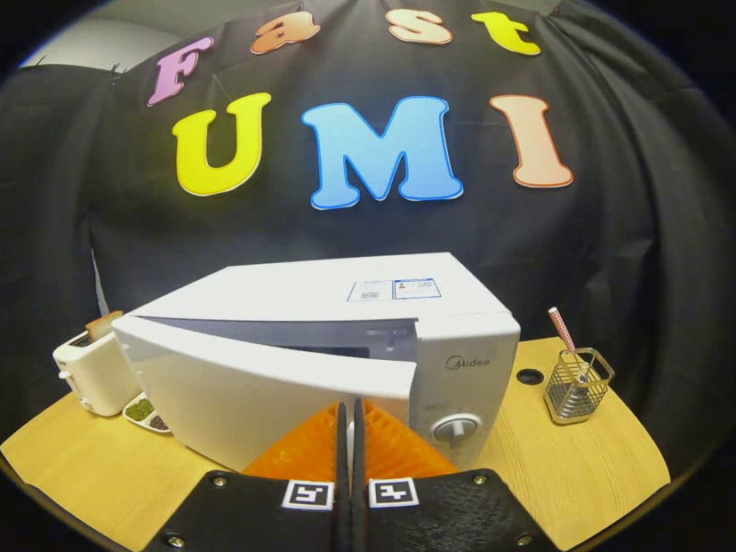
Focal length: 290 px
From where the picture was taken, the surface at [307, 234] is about 66.5 cm away.
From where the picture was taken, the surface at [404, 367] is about 15.2 cm away.
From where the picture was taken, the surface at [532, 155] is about 55.1 cm away.
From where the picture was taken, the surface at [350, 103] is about 58.5 cm away.
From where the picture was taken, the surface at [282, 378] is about 14.8 cm away.
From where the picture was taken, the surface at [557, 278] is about 60.1 cm away.
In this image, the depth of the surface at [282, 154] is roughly 62.9 cm.
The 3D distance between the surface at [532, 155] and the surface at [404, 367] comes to 66.6 cm.
